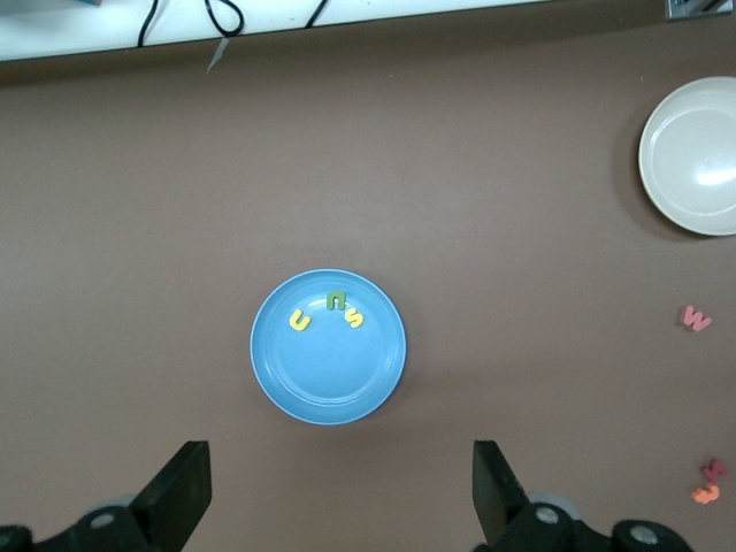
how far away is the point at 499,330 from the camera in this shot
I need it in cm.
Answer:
58.2 centimetres.
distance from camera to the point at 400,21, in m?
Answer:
0.592 metres.
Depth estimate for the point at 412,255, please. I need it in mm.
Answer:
587 millimetres.
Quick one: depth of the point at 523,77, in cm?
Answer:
58.6 centimetres.
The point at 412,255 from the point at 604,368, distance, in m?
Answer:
0.291 metres.
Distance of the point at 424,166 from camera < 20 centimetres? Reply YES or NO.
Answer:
NO.
